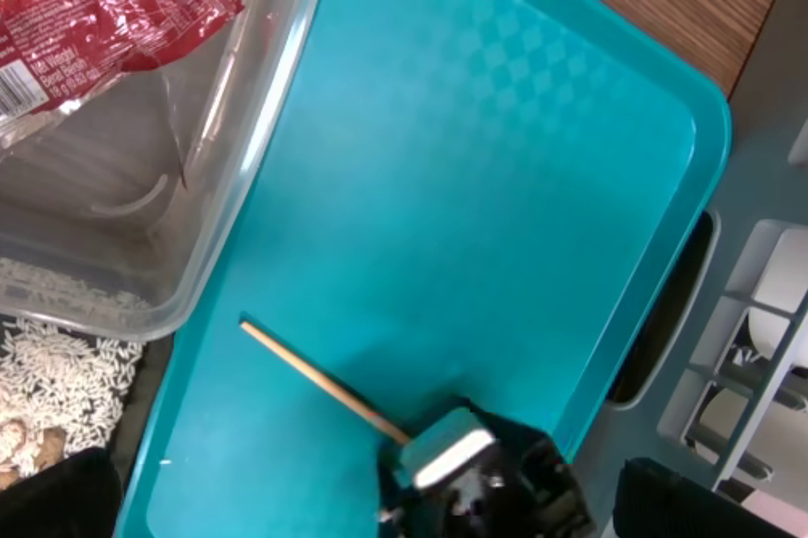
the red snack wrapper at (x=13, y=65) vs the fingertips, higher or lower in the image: Higher.
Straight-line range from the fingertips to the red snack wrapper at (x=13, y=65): 21.2 cm.
